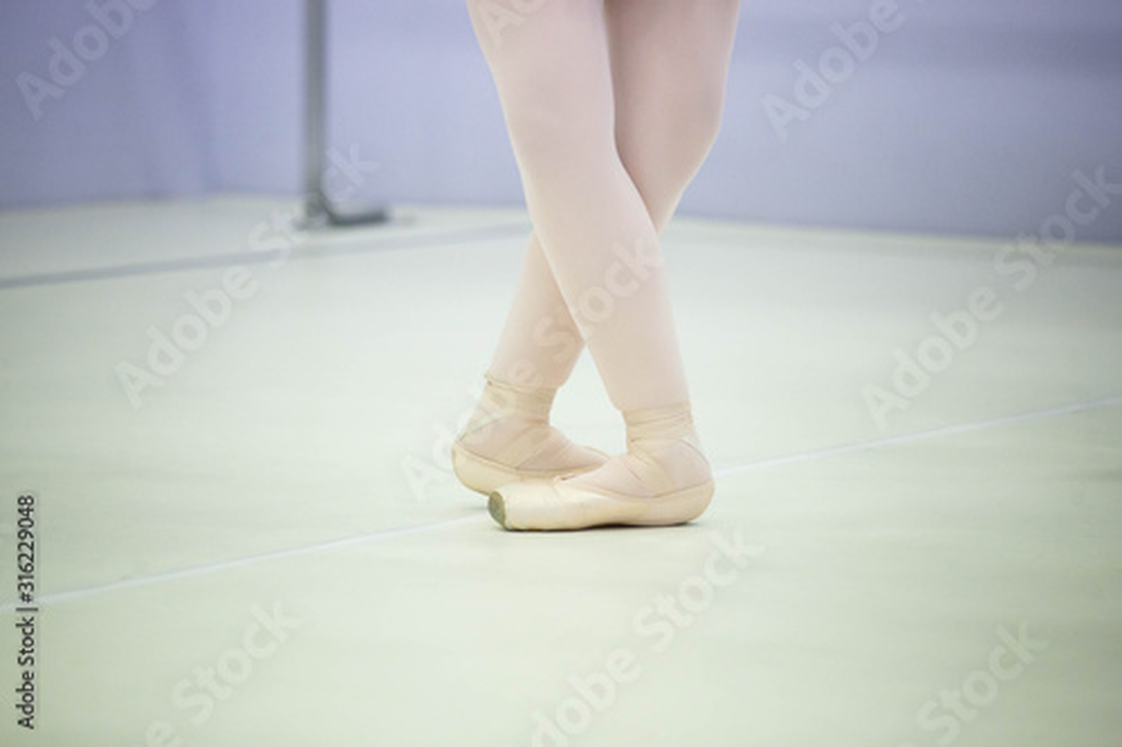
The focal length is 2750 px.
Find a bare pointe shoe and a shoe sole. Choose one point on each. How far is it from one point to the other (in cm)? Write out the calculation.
Bare pointe shoe: at (620, 483), depth: about 261.0 cm
Shoe sole: at (620, 510), depth: about 261.7 cm
Difference across the image: about 2.6 cm
Depth difference = 261.7 - 261.0 = 0.7 cm
Distance = sqrt(difference across the image^2 + depth difference^2) = sqrt(2.6^2 + 0.7^2) = 2.7 cm
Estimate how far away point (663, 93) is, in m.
2.65
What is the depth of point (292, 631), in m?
2.28
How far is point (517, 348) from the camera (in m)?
2.71
